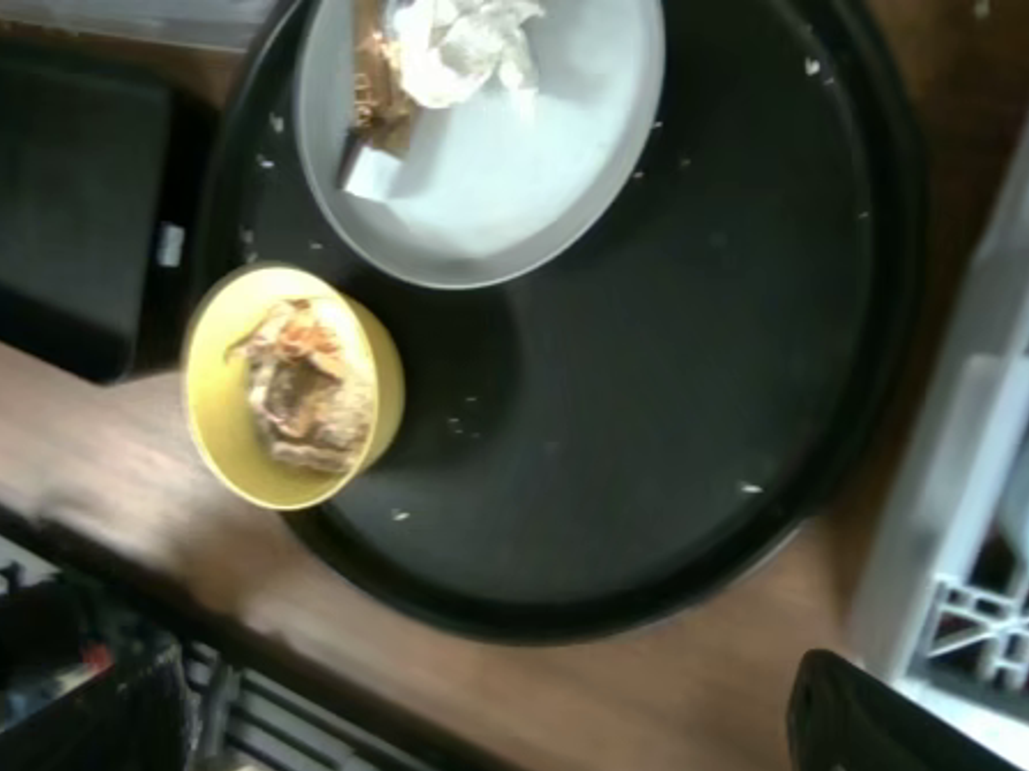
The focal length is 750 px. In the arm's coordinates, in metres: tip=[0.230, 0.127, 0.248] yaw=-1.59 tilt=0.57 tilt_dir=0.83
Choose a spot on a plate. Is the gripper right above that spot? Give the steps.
Plate: at (512, 180)
Going straight down, the gripper lands at: (736, 461)
Offset right in the image: about -0.106 m
Offset up in the image: about 0.130 m
Image right, in the arm's axes = (cos(yaw), sin(yaw)) = (cos(-1.59), sin(-1.59)) = (-0.019, -1.000)
Image up, in the arm's axes = (-sin(yaw), cos(yaw)) = (1.000, -0.019)
Move = offset right * image right + offset up * image up = -0.106 * (-0.019, -1.000) + 0.130 * (1.000, -0.019) = (0.132, 0.104) m
Target = tip + move = (0.230, 0.127) + (0.132, 0.104) = (0.362, 0.231) m
Length of the move = sqrt(0.132^2 + 0.104^2) = 0.168 m
Lined up (within 0.02 m)? 0.168 >= 0.02, so no
